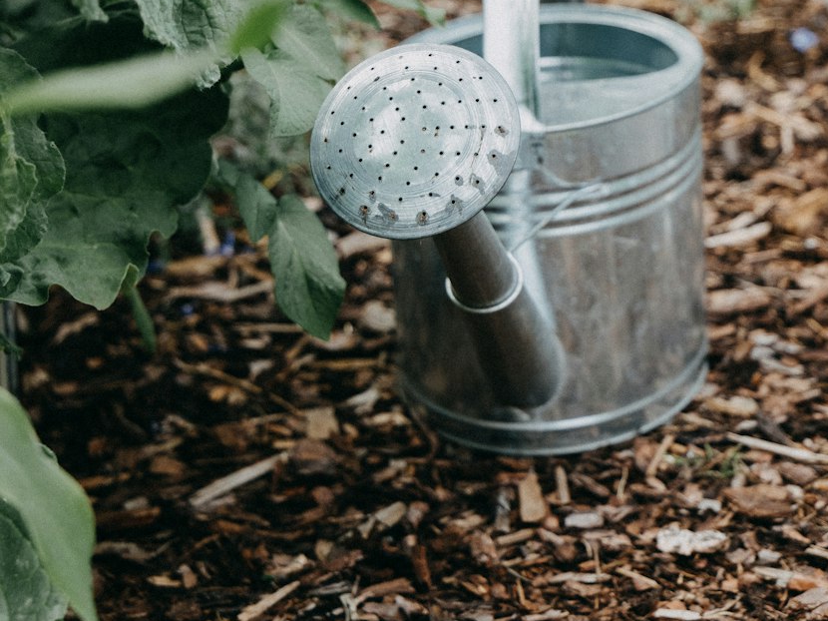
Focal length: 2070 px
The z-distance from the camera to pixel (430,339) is 4.4 feet.
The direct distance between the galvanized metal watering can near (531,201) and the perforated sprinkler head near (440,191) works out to 0.6 feet.
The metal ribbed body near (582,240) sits 4.3 feet from the camera.
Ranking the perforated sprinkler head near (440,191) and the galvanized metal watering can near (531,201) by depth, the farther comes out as the galvanized metal watering can.
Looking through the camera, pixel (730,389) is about 4.7 feet away.
